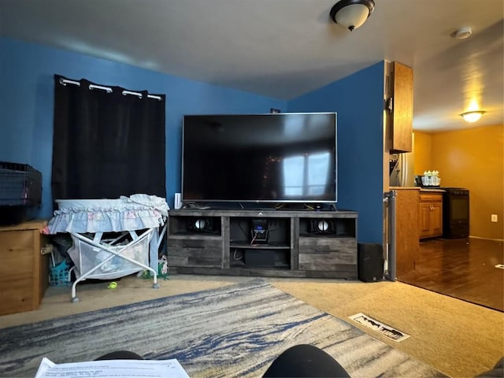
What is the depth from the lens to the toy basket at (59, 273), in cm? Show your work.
Opposite edges: (62, 260), (62, 285)
True size parallel to the image plane ~ 20.5 cm
Apparent size = 285 - 260 = 25 px
Focal length ~ 250 px
Distance = focal length * true size / apparent size = 250 * 20.5 / 25 = 205.0 cm
